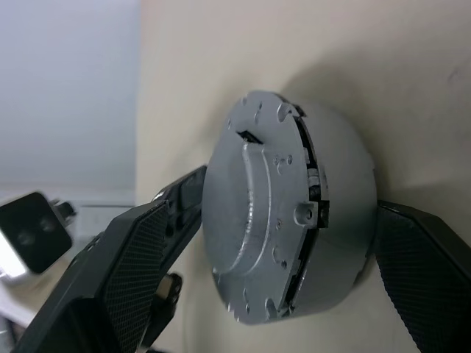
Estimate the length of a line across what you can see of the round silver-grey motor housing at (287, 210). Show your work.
Real size ≈ 6.7 cm
Opposite edges: (277, 319), (299, 102)
Size in the image = √((299 - 277)² + (319 - 102)²) = 218 px
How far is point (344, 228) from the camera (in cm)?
8.4
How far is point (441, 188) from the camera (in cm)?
8.4
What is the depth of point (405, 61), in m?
0.093
